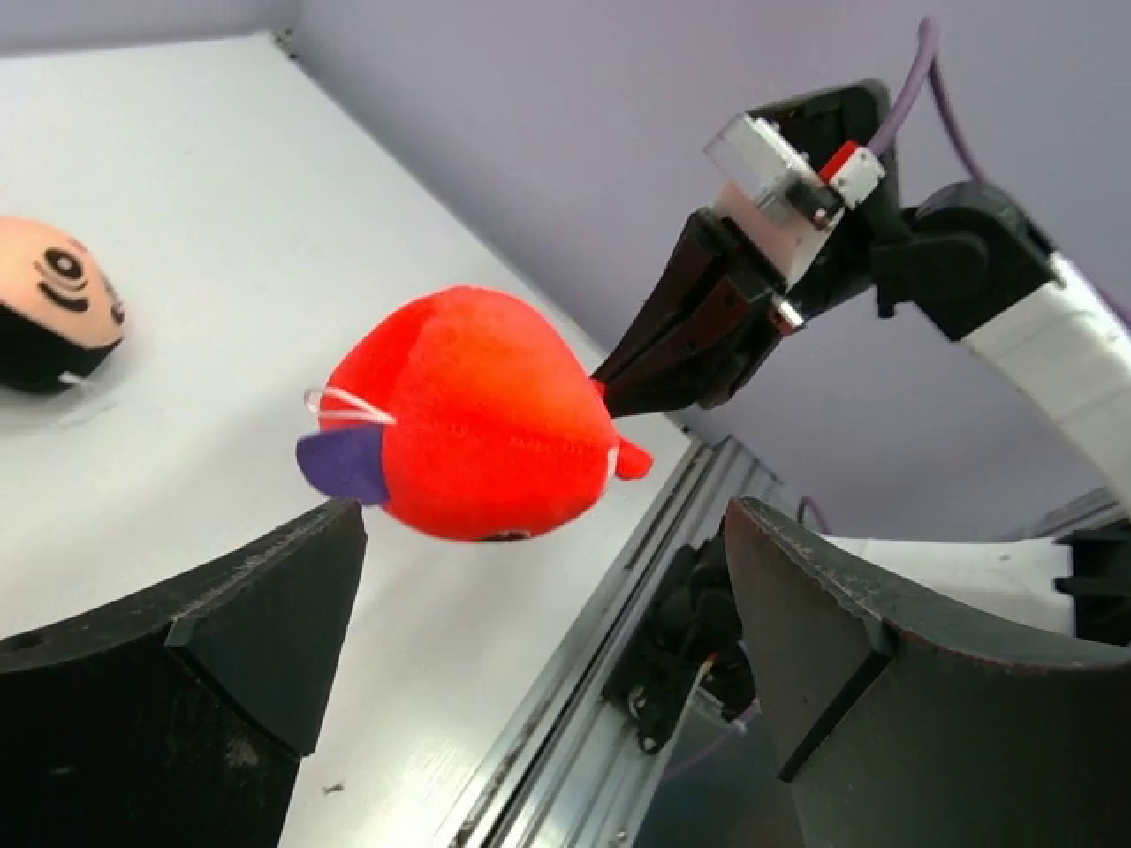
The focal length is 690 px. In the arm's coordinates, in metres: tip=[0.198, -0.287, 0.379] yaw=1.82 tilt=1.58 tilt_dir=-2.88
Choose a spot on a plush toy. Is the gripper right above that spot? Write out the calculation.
Plush toy: pixel (465, 423)
Spot straight below the gripper: (232, 819)
Offset right in the image ≈ 0.006 m
Offset up in the image ≈ 0.082 m
Image right, in the arm's axes = (cos(yaw), sin(yaw)) = (cos(1.82), sin(1.82)) = (-0.247, 0.969)
Image up, in the arm's axes = (-sin(yaw), cos(yaw)) = (-0.969, -0.247)
Move = offset right × image right + offset up × image up = 0.006 × (-0.247, 0.969) + 0.082 × (-0.969, -0.247) = (-0.081, -0.014) m
New position = tip + move = (0.198, -0.287) + (-0.081, -0.014) = (0.117, -0.301) m
Length of the move = √((-0.081)² + (-0.014)²) = 0.082 m
Lined up (within 0.02 m)? 0.082 ≥ 0.02, so no
